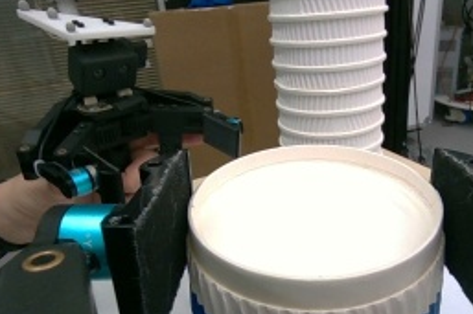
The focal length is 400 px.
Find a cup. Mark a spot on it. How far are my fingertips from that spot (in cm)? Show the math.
Where the fingertips would meet: pixel (311, 229), depth ≈ 11.2 cm
Cup: pixel (317, 291), depth ≈ 7.4 cm
Ahead = object depth − fingertip depth = 7.4 − 11.2 = -3.8 cm
Right of the fingertips ≈ -0.2 cm
Down from the fingertips ≈ 0.9 cm
Distance = √(ahead² + right² + down²) = √((-3.8)² + (-0.2)² + 0.9²) = 3.9 cm
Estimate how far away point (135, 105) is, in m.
0.287
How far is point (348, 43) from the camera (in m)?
0.244
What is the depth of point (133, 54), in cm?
27.4
